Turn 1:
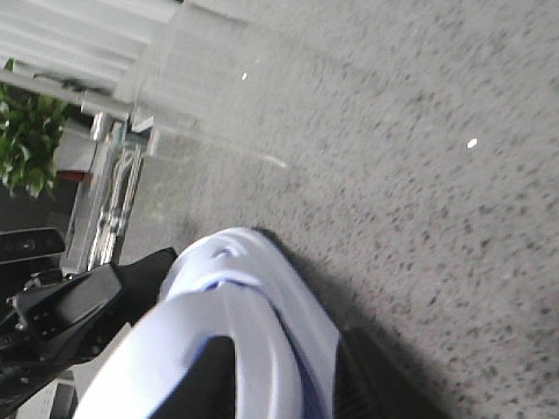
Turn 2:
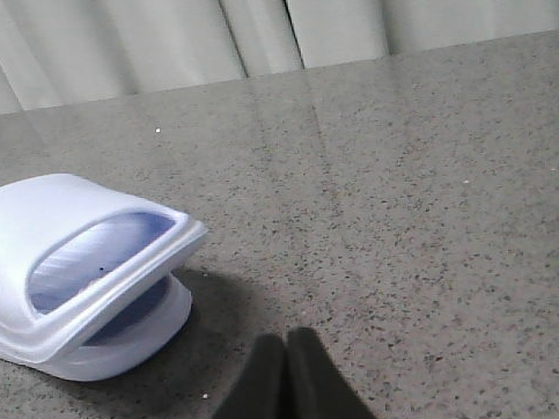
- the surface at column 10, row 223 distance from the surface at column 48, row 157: 40 centimetres
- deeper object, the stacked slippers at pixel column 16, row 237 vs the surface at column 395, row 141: The surface at column 395, row 141
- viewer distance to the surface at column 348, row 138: 46 centimetres
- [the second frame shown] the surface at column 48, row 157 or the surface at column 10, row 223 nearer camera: The surface at column 10, row 223
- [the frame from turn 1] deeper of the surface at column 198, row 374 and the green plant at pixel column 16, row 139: The green plant at pixel column 16, row 139
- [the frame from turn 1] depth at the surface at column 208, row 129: 56 centimetres
